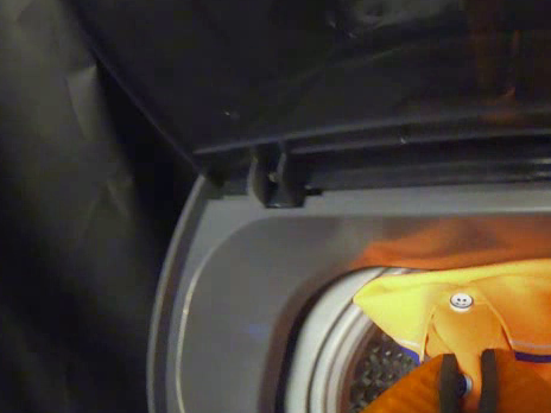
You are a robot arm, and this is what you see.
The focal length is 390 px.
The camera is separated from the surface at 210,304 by 22.1 cm.
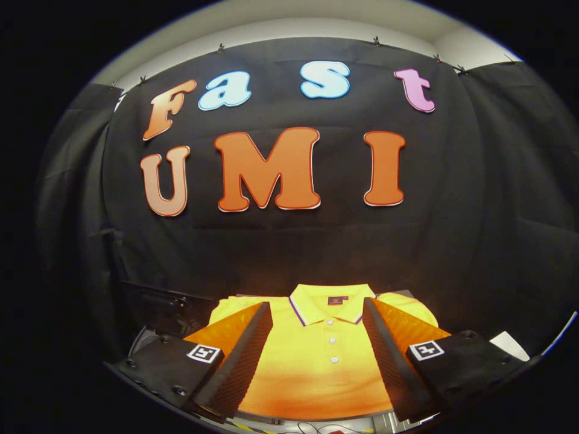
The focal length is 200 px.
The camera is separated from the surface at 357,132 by 62.6 cm.
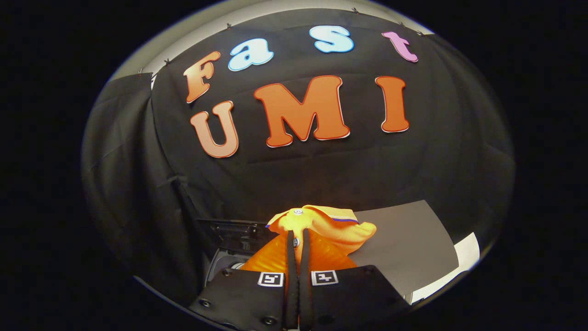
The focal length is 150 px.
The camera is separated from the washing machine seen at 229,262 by 51.3 cm.
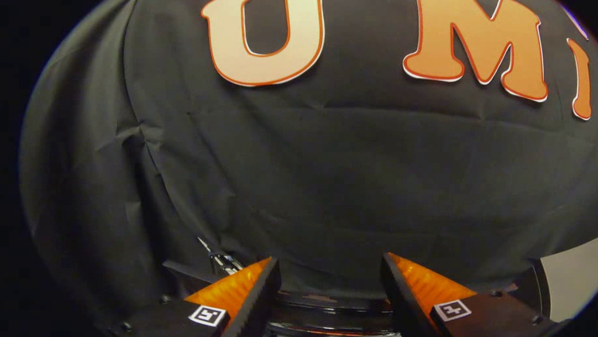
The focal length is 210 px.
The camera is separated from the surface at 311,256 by 70.8 cm.
